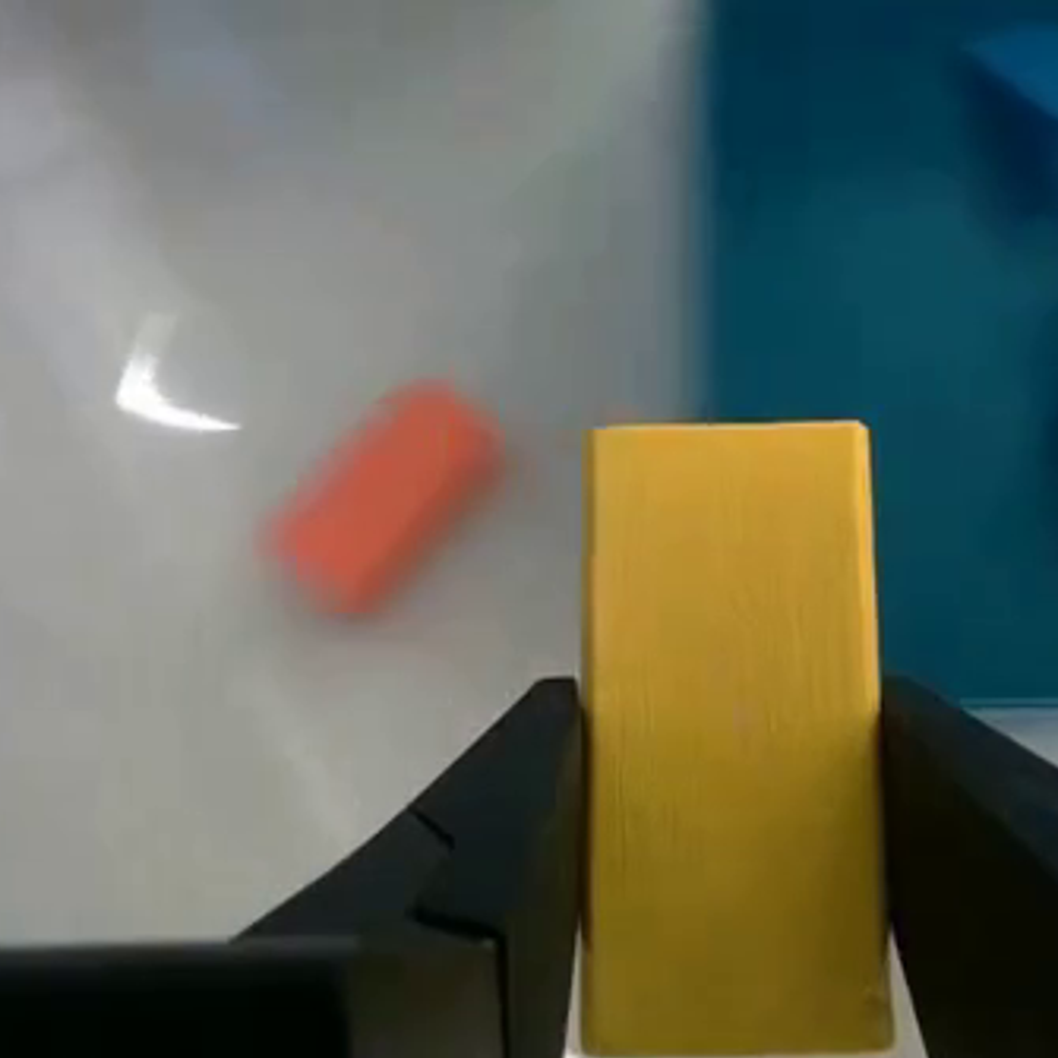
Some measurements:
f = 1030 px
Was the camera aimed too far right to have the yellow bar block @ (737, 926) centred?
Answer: no
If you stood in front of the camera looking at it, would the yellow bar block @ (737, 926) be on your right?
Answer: no
